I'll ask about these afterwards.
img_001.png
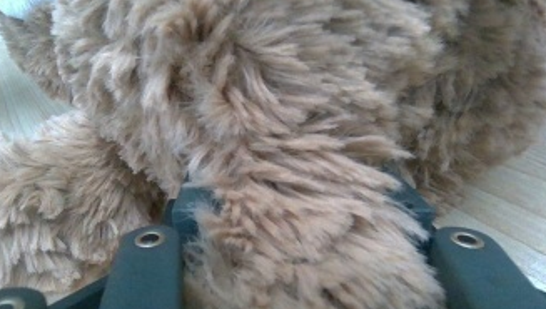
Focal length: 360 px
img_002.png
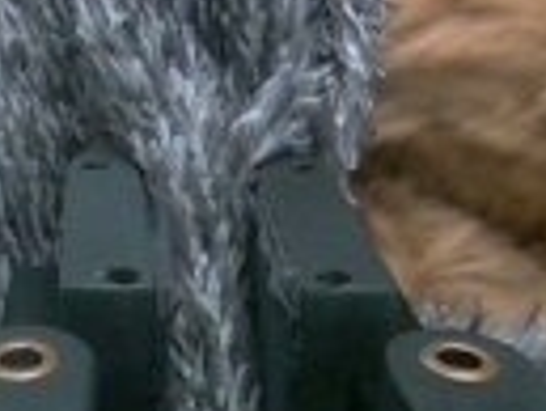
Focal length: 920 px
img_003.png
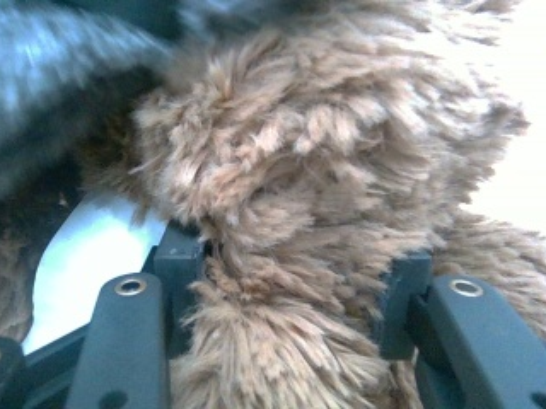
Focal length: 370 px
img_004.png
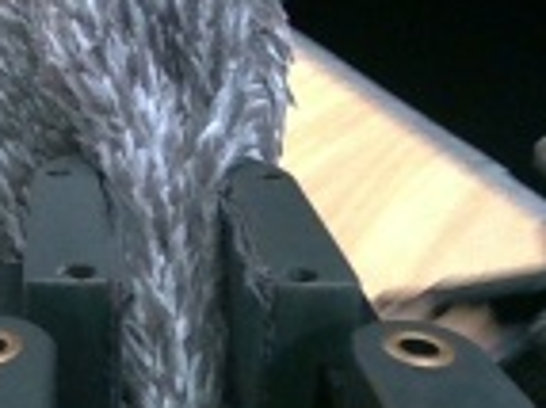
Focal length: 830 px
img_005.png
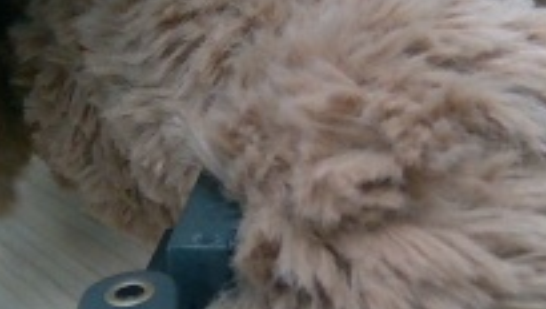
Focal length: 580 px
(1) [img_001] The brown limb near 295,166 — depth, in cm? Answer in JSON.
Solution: {"value_cm": 7.3}
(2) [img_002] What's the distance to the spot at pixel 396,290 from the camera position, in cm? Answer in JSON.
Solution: {"value_cm": 8.6}
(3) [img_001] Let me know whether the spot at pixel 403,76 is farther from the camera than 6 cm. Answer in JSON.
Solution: {"value": true}
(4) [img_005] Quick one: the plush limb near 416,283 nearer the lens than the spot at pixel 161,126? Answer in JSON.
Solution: {"value": true}
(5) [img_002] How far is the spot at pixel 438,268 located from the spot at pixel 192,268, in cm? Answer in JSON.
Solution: {"value_cm": 6.6}
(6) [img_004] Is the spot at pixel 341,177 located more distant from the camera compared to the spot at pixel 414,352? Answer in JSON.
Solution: {"value": true}
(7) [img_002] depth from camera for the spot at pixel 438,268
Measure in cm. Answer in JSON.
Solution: {"value_cm": 15.5}
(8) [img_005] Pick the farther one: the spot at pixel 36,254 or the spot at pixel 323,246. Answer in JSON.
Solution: {"value": "spot at pixel 36,254"}
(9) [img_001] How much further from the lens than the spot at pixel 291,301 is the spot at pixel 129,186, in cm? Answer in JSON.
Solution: {"value_cm": 4.4}
